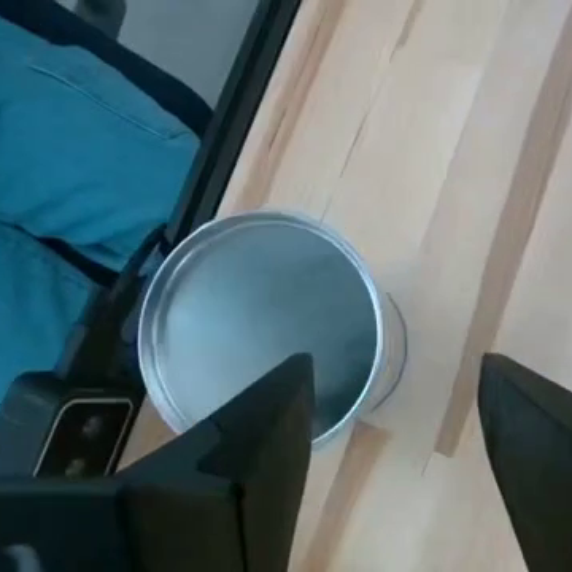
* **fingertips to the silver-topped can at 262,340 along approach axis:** 0.03 meters
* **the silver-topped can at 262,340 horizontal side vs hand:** left
